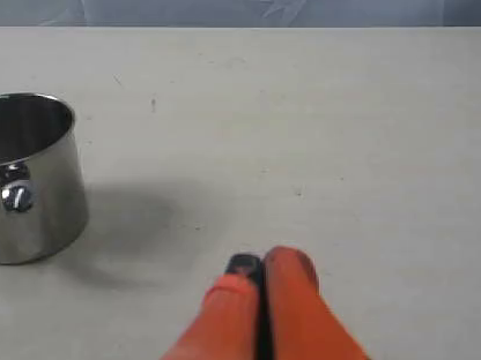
Question: The gripper needs to line up with the mug seen at (7,178); what side-to-side move does that take in cm? Number only. Use signs: + is right.
Answer: -14.2

Question: By how much should the gripper move forward to bring its tips level with the mug seen at (7,178) in cm? Number only.
Answer: 19.0

